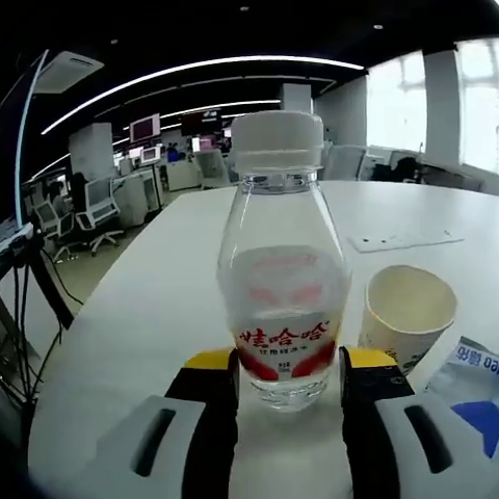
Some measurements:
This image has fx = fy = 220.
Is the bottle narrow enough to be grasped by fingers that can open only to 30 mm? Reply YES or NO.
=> NO
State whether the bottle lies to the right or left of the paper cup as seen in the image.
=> left
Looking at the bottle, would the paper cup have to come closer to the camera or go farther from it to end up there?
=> closer
